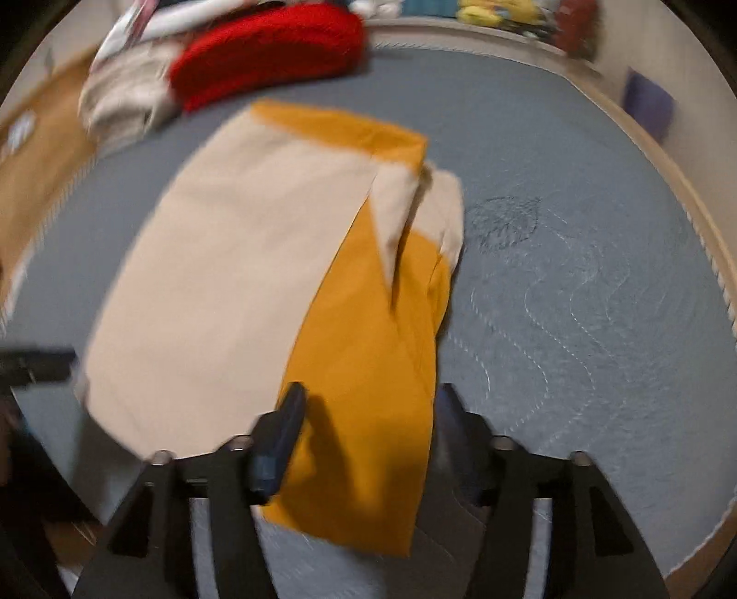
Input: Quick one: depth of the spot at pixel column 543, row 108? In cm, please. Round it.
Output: 40
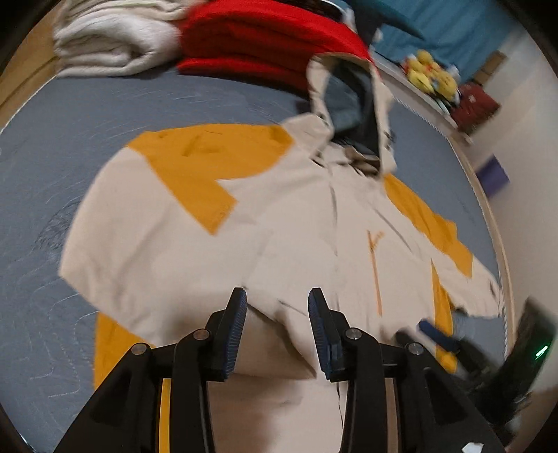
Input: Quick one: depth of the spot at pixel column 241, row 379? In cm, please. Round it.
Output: 19
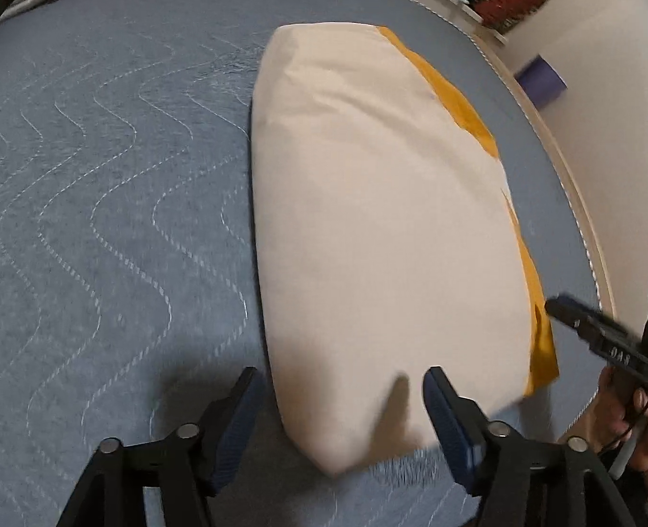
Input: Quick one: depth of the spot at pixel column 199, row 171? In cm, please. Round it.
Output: 20
